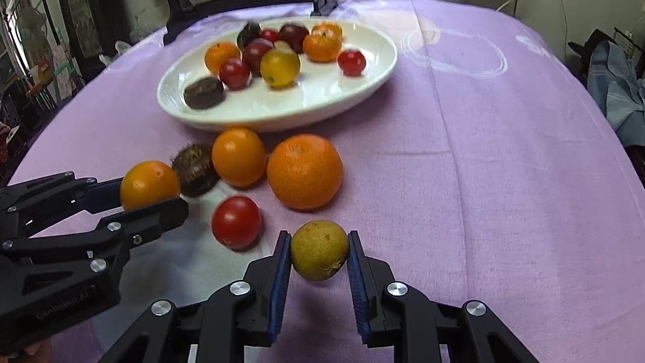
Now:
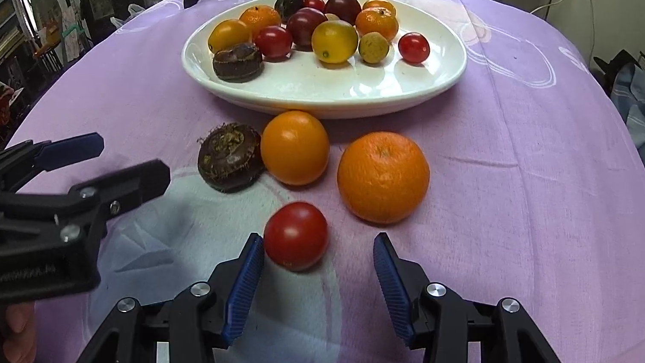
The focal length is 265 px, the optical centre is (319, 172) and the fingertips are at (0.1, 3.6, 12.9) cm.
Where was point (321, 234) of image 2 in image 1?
[254, 219]
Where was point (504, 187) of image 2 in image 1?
[434, 172]
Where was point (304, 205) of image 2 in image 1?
[241, 198]
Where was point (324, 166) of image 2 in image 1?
[262, 170]
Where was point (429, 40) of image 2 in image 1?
[365, 53]
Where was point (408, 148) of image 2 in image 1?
[317, 145]
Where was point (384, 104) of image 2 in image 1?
[314, 113]
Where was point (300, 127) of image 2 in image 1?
[238, 139]
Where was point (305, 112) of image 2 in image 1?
[244, 127]
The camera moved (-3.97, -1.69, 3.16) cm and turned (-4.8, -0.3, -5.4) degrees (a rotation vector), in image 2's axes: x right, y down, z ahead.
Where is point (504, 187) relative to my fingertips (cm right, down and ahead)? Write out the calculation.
Match in image 1: (434, 172)
Lens distortion: too large to triangulate
Depth by eye ≈ 14.2 cm
Right of the camera ≈ 12.2 cm
Down from the camera ≈ 1.0 cm
Offset = (right, down, depth) - fingertips = (12.2, 1.0, 14.2) - (0.1, 3.6, 12.9) = (12.1, -2.6, 1.3) cm
Would closing now pinch that exact spot? no
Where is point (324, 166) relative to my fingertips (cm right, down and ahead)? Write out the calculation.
Match in image 1: (262, 170)
Lens distortion: small
With the camera's turn undone = (262, 170) rotated by (4.8, 0.3, 5.4) degrees = (265, 142)
Disparity in x = 265 - 324 = -59 px
Pixels from centre = 265 - 319 = -54 px
Depth = (focal length · move right - pixels from centre · move ahead) / disparity = (265 · (-3.97) - (-54) · 3.16) / (-59) = (-1052.05 - (-170.64)) / (-59) = -881.41 / (-59) = 14.9 cm
Right of the camera = (x - centre x) · depth / focal length = (324 - 319) · 14.9 / 265 = 0.3 cm
Down from the camera = (y - centre y) · depth / focal length = (166 - 172) · 14.9 / 265 = -0.3 cm
Offset = (right, down, depth) - fingertips = (0.3, -0.3, 14.9) - (0.1, 3.6, 12.9) = (0.2, -3.9, 2.0) cm
Would closing now pinch that exact spot? no
